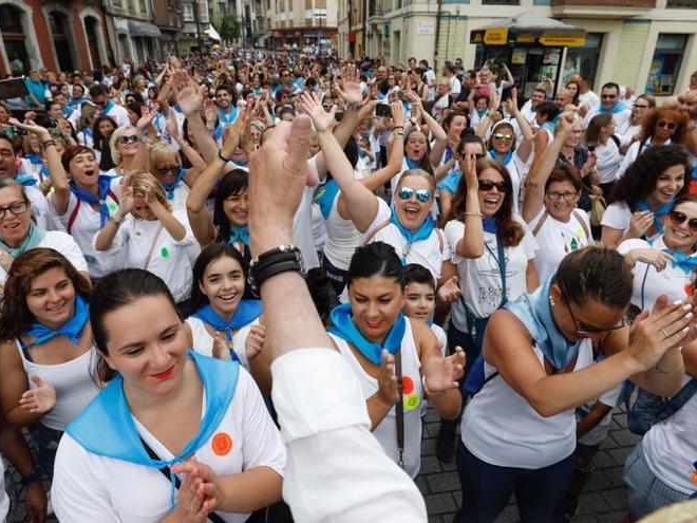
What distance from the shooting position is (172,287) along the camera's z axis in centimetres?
380

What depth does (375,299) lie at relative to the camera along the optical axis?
255 centimetres

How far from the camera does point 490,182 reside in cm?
381

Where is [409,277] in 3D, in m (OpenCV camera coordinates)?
(0.46, 0.12, 3.36)

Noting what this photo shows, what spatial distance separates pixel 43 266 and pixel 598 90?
28.1 m

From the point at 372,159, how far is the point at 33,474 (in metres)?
6.00

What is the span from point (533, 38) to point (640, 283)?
633 inches

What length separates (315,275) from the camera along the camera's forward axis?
4.50 meters

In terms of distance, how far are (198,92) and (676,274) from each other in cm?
461

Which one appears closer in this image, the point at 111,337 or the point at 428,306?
the point at 111,337

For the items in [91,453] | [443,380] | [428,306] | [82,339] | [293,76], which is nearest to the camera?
[91,453]

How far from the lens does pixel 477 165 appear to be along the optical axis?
402 centimetres

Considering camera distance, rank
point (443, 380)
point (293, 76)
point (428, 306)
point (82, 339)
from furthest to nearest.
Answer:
1. point (293, 76)
2. point (428, 306)
3. point (82, 339)
4. point (443, 380)

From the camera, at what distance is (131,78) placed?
1811cm

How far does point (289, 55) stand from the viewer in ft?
167

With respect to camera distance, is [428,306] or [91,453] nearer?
[91,453]

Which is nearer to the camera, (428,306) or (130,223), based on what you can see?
(428,306)

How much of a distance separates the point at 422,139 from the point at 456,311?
2914 millimetres

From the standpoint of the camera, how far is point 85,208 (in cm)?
445

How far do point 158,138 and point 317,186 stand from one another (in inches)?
162

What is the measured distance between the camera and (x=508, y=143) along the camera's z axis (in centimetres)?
593

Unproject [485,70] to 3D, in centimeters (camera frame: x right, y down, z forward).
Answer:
(342, -477, 1116)

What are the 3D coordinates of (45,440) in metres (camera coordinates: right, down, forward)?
(-1.95, 1.15, 2.90)
